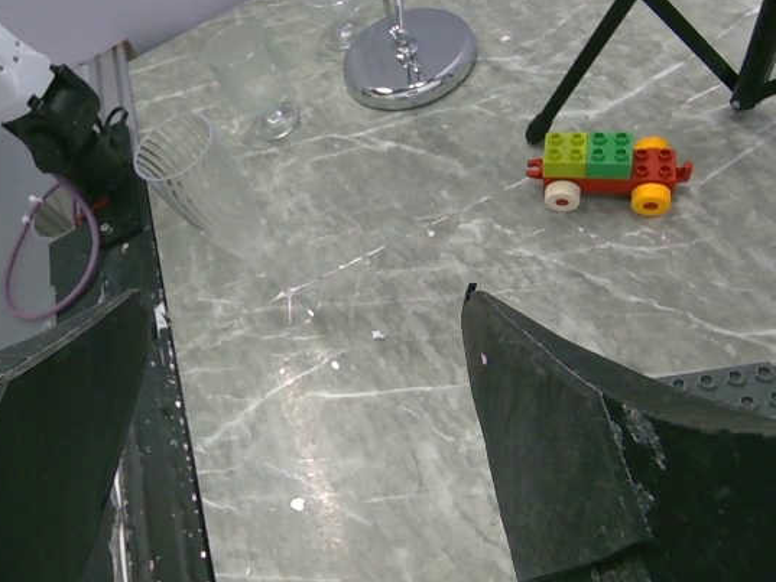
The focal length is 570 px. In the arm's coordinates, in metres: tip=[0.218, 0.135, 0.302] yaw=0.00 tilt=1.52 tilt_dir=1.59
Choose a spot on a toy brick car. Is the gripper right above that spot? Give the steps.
Toy brick car: at (578, 163)
Spot straight below the gripper: (450, 516)
Gap right in the image ≈ 0.135 m
Gap up in the image ≈ 0.235 m
Image right, in the arm's axes = (cos(yaw), sin(yaw)) = (cos(0.00), sin(0.00)) = (1.000, 0.000)
Image up, in the arm's axes = (-sin(yaw), cos(yaw)) = (0.000, 1.000)
Move = gap right · image right + gap up · image up = 0.135 · (1.000, 0.000) + 0.235 · (0.000, 1.000) = (0.135, 0.235) m
Target = tip + move = (0.218, 0.135) + (0.135, 0.235) = (0.353, 0.370) m
Distance to move = √(0.135² + 0.235²) = 0.271 m
Lined up (within 0.02 m)? 0.271 ≥ 0.02, so no
